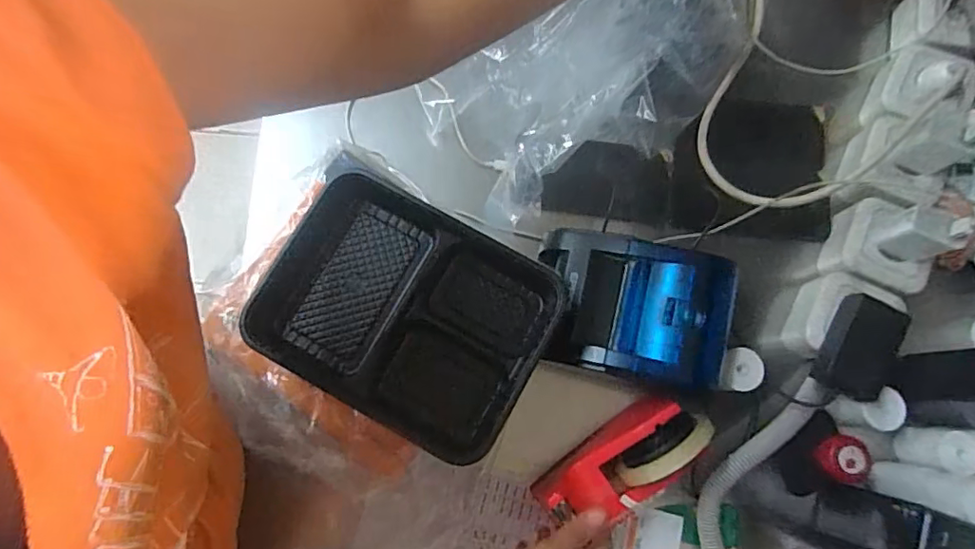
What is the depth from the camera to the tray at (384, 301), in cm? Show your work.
Edges: (280, 249), (526, 383)
Real size parallel to the image plane: about 23.3 cm
Apparent size = sqrt((526 - 280)^2 + (383 - 249)^2) = 280 px
Focal length: about 560 px
Depth = focal length * real size / apparent size = 560 * 23.3 / 280 = 46.6 cm
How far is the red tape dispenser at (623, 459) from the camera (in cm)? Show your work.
Edges: (556, 517), (689, 411)
Real size parallel to the image plane: about 14.9 cm
Apparent size = sqrt((689 - 556)^2 + (517 - 411)^2) = 170 px
Depth = focal length * real size / apparent size = 560 * 14.9 / 170 = 49.1 cm
